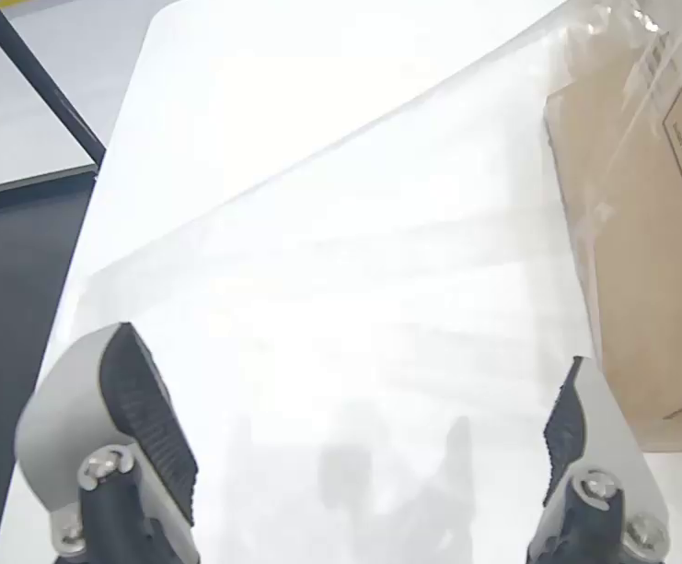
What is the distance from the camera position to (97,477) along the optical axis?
0.251 ft

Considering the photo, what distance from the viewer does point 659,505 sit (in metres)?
0.08

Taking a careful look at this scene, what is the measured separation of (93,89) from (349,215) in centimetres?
161.0

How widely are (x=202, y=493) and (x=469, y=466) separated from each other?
0.453 ft

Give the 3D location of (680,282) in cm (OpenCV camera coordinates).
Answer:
(12.0, 0.0, 15.0)

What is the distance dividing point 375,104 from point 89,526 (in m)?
0.34

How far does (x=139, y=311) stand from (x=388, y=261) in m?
0.17

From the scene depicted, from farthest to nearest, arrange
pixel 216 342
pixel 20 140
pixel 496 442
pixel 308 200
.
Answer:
pixel 20 140 → pixel 308 200 → pixel 216 342 → pixel 496 442

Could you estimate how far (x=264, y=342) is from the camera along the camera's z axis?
0.26 metres

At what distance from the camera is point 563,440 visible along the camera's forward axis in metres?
0.10

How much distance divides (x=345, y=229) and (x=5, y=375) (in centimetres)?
46.7

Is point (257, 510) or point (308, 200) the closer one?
point (257, 510)

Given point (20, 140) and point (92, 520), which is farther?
point (20, 140)

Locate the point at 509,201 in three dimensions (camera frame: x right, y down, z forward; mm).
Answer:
(106, -50, 280)

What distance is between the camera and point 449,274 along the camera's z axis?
0.26 metres

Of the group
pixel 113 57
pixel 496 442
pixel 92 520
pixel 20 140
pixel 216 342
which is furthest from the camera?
pixel 113 57

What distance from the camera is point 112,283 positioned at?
301 millimetres

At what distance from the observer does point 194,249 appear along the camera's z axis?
1.003 ft

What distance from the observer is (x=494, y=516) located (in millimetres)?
190

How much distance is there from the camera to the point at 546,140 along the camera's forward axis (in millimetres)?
301

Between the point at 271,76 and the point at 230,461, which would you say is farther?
the point at 271,76

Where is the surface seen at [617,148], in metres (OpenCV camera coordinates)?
(0.127, -0.061, 0.205)

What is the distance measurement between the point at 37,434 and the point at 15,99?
1905mm
